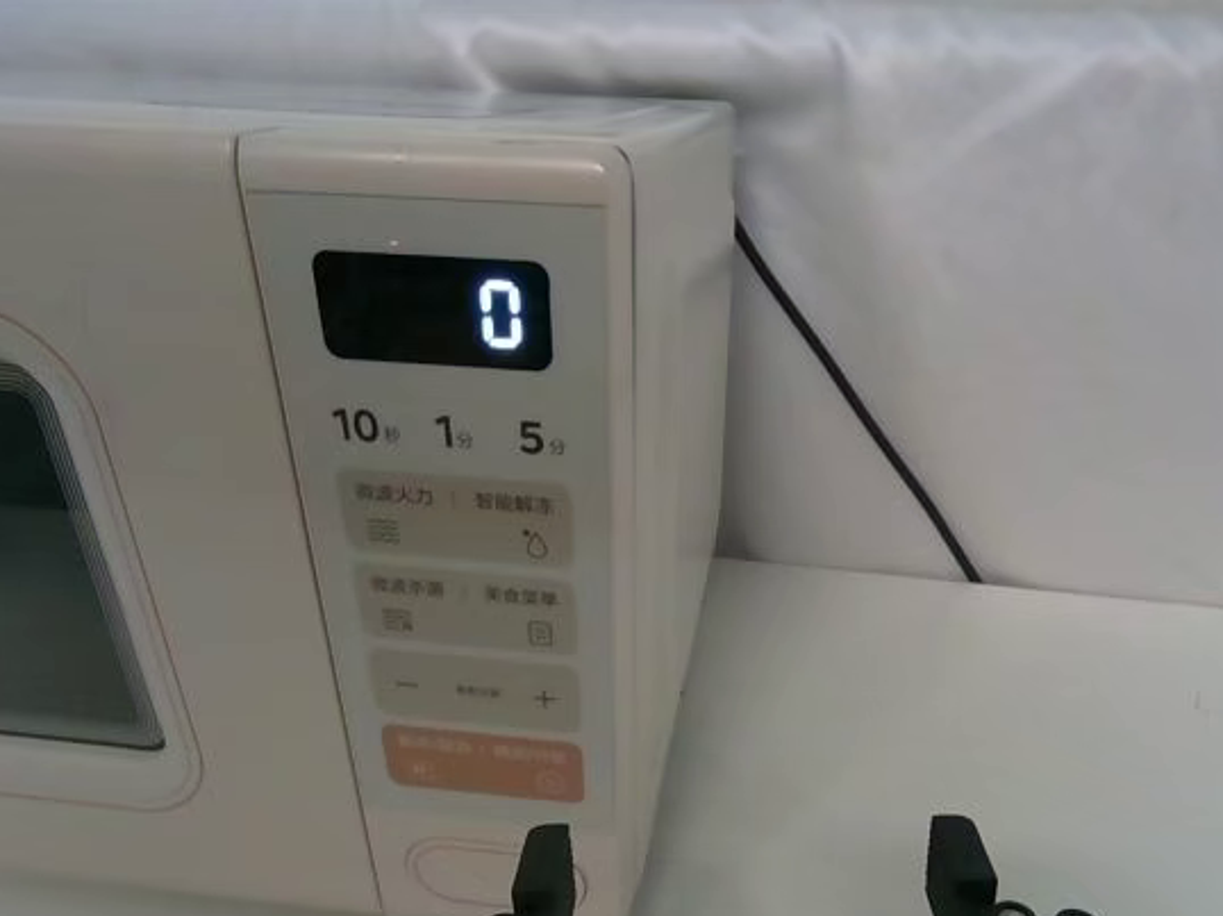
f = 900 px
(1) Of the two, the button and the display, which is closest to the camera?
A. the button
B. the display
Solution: B.
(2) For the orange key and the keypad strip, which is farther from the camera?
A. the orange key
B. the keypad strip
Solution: A.
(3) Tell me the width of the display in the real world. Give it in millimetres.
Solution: 24 mm
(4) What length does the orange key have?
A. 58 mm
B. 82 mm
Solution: A.
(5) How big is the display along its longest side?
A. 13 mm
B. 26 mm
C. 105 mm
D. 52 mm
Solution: D.
